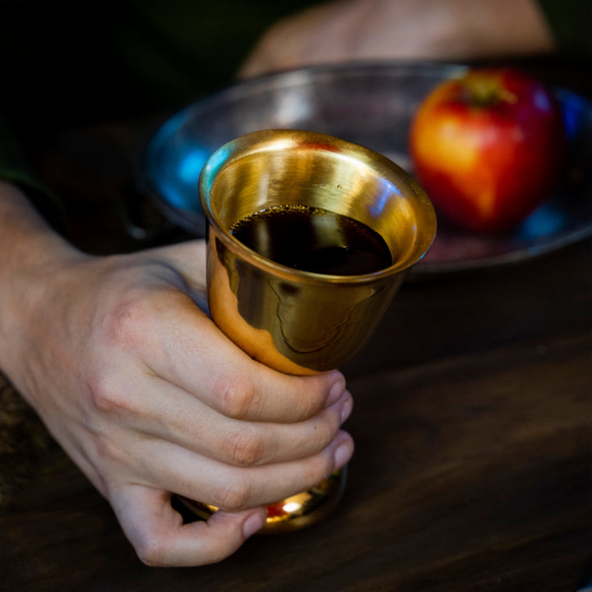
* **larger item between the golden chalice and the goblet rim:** golden chalice
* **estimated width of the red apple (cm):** 7.8
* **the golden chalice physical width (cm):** 6.9
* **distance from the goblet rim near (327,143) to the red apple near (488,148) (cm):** 19.3
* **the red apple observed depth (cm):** 50.8
